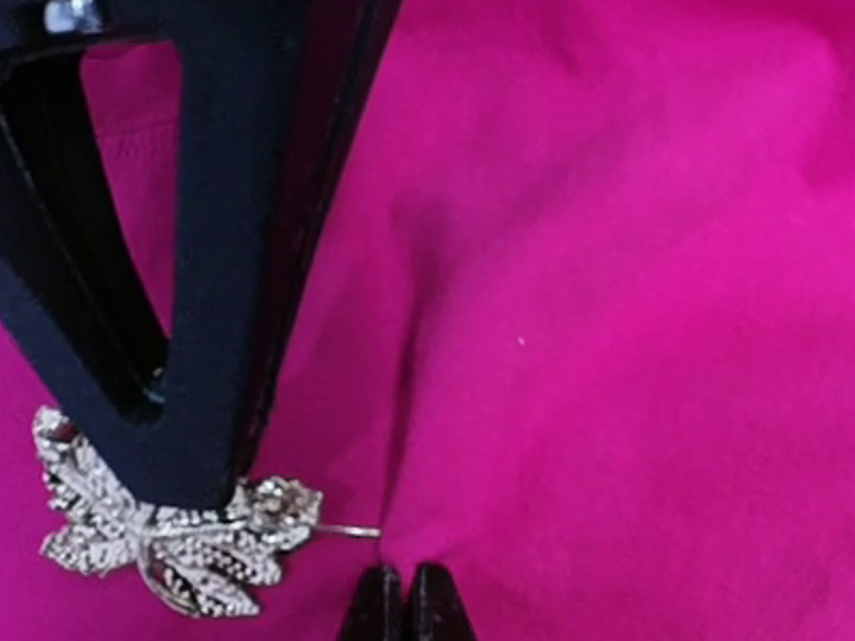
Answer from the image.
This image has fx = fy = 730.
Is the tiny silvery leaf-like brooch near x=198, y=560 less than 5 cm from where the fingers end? Yes
